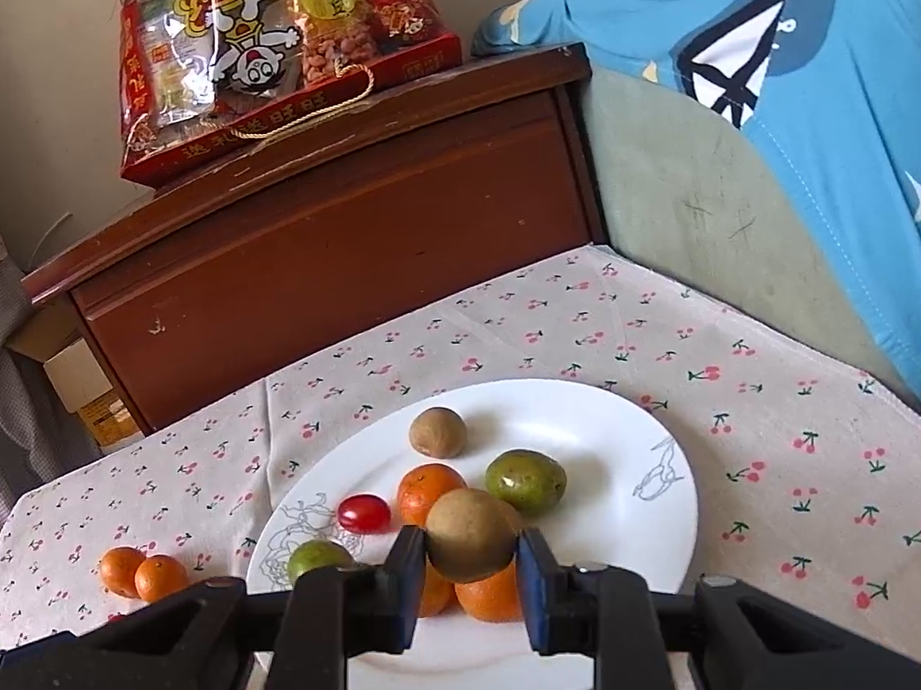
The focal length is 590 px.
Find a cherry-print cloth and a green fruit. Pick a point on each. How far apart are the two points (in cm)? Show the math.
Cherry-print cloth: pixel (839, 504), depth: about 20.5 cm
Green fruit: pixel (526, 478), depth: about 24.3 cm
Offset across the image: about 12.8 cm
Depth offset = 24.3 - 20.5 = 3.8 cm
Total distance = sqrt(offset across the image^2 + depth offset^2) = sqrt(12.8^2 + 3.8^2) = 13.4 cm
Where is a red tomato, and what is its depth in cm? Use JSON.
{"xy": [363, 514], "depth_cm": 26.8}
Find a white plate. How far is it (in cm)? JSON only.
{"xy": [627, 511], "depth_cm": 23.4}
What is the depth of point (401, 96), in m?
0.384
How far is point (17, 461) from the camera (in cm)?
51.9
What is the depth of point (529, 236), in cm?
47.7
